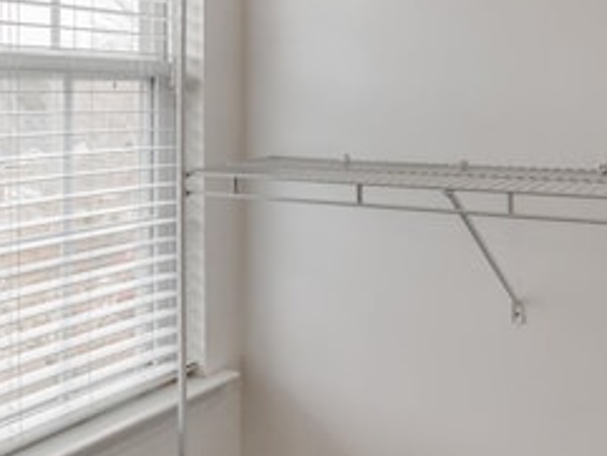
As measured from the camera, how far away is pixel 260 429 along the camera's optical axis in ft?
7.19

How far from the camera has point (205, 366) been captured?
2117mm

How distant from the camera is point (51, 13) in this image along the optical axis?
170 centimetres

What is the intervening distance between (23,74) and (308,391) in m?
1.03

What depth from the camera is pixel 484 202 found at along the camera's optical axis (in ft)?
5.56

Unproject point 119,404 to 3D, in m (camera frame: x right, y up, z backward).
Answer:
(-0.41, -0.40, -1.97)

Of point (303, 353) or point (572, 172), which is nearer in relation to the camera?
point (572, 172)

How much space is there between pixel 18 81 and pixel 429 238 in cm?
94

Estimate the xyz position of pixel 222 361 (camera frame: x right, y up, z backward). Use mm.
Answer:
(-194, -338, -2157)

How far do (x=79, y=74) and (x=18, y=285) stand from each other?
0.46 m

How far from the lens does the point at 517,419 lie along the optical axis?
1.74 metres

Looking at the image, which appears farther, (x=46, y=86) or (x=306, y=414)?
(x=306, y=414)

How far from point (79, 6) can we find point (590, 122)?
1.13m

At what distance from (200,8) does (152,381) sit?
920 millimetres

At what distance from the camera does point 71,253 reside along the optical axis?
5.96 ft

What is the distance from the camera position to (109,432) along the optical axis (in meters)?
1.85

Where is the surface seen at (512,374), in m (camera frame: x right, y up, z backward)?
(0.47, -0.32, -1.73)

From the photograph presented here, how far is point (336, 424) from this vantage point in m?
2.04

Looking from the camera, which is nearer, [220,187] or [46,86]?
[46,86]

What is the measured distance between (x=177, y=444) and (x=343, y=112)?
892 millimetres

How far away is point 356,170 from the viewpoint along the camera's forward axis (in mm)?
1744
